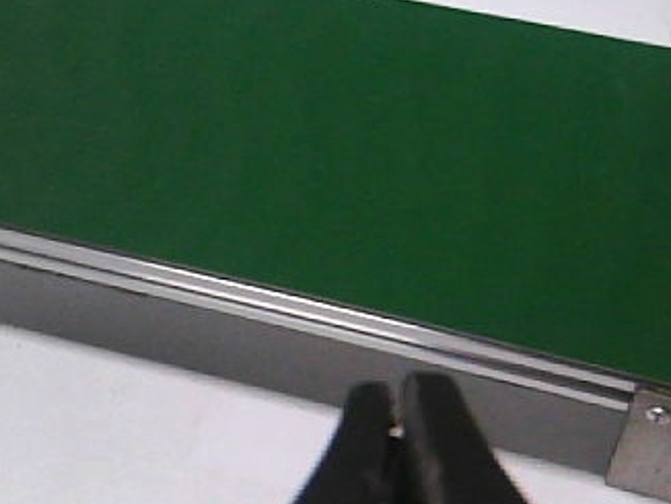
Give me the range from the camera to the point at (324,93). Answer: It's about 37.7 centimeters away.
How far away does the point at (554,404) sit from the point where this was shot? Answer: The point at (554,404) sits about 32.6 centimeters away.
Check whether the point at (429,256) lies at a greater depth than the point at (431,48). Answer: No.
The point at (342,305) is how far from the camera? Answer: Approximately 32.4 centimeters.
